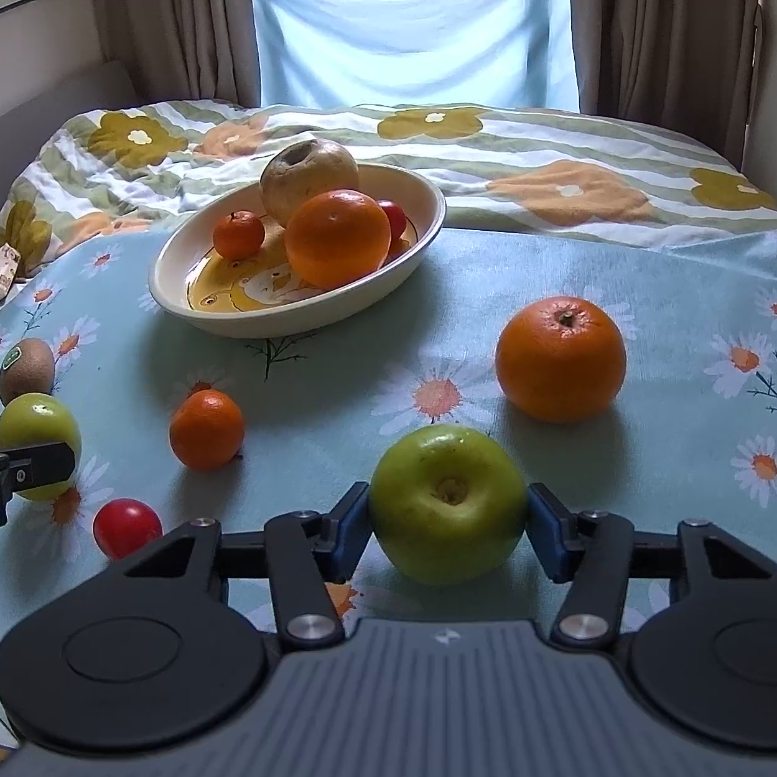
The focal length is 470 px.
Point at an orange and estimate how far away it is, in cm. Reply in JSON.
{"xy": [562, 352], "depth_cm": 17.9}
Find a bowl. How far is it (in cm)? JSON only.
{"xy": [254, 296], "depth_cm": 26.7}
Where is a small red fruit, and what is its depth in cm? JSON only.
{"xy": [240, 234], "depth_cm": 28.5}
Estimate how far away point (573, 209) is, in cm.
68.0
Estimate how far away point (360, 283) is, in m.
0.218
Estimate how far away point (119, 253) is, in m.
0.347
